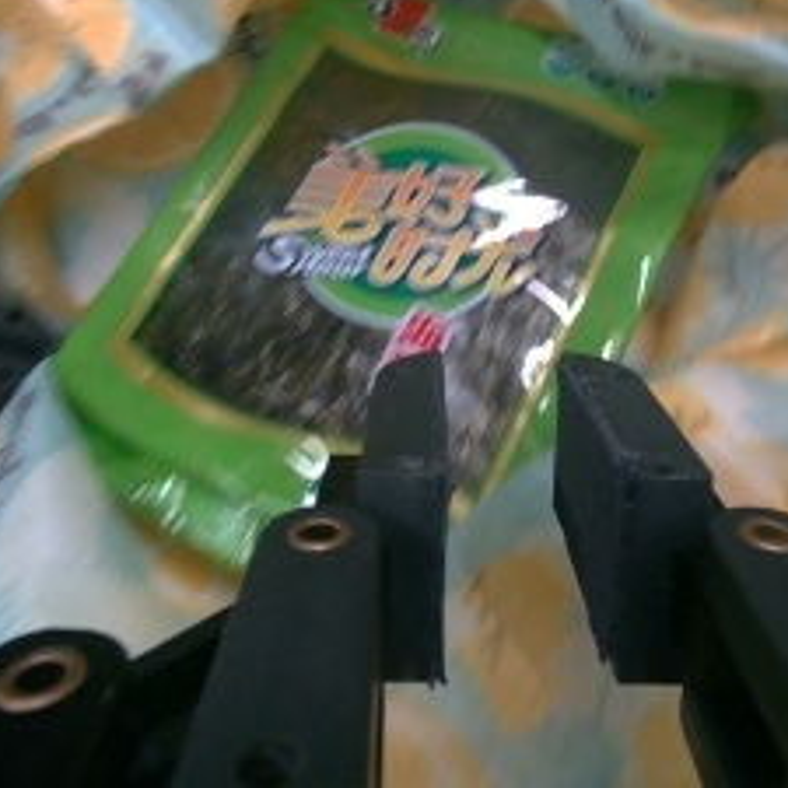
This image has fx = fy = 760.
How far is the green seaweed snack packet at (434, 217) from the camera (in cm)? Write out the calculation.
Real size ≈ 13.5 cm
Edge pixels: (204, 547), (559, 39)
Size in the image = √((559 − 204)² + (547 − 39)²) = 620 px
Depth = focal length × real size / size in the image = 760 × 13.5 / 620 = 16.5 cm
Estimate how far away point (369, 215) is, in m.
0.167
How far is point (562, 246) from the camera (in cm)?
15.8
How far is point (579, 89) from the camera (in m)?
0.171
